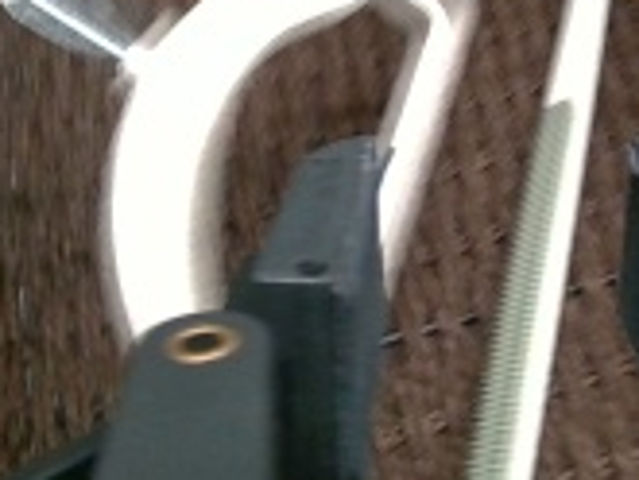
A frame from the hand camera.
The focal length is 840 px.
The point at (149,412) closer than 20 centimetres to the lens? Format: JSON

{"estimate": true}

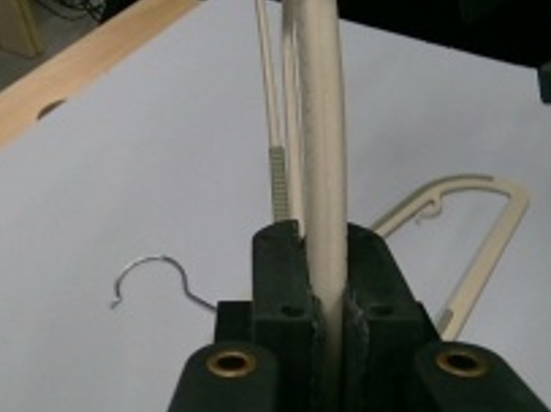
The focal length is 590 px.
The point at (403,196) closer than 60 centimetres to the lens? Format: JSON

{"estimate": true}

